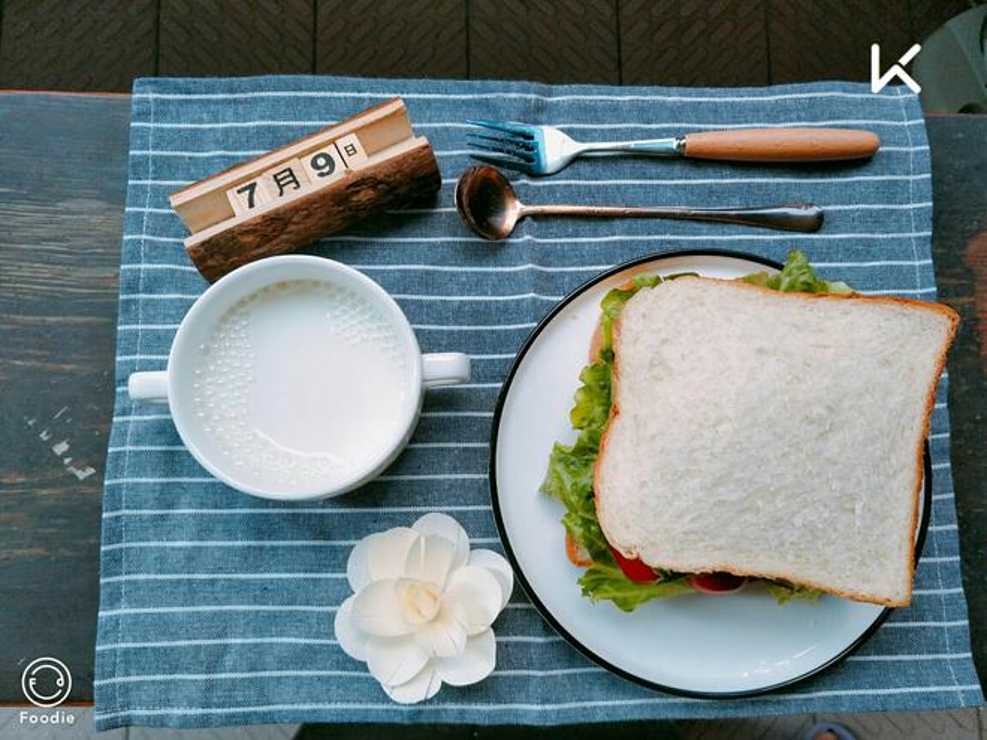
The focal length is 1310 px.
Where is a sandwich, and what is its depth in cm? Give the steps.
Pixel: (751, 440)
Endpoints: (548, 494), (936, 380)
Apparent size = sqrt((936 - 548)**2 + (494 - 380)**2) = 404 px
Actual size ~ 18.1 cm
Depth = focal length * actual size / apparent size = 1310 * 18.1 / 404 = 58.7 cm
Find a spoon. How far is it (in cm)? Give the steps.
Pixel: (507, 210)
Endpoints: (456, 201), (821, 222)
Apparent size = sqrt((821 - 456)**2 + (222 - 201)**2) = 366 px
Actual size ~ 17.8 cm
Depth = focal length * actual size / apparent size = 1310 * 17.8 / 366 = 63.7 cm
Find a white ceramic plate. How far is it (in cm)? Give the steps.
Pixel: (670, 624)
Endpoints: (524, 346), (751, 692)
Apparent size = sqrt((751 - 524)**2 + (692 - 346)**2) = 414 px
Actual size ~ 19.7 cm
Depth = focal length * actual size / apparent size = 1310 * 19.7 / 414 = 62.3 cm
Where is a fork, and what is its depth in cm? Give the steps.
Pixel: (703, 147)
Endpoints: (473, 147), (880, 144)
Apparent size = sqrt((880 - 473)**2 + (147 - 144)**2) = 407 px
Actual size ~ 20.0 cm
Depth = focal length * actual size / apparent size = 1310 * 20.0 / 407 = 64.4 cm
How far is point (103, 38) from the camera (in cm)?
83.0
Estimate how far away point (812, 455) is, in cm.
57.0
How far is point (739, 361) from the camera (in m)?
0.578
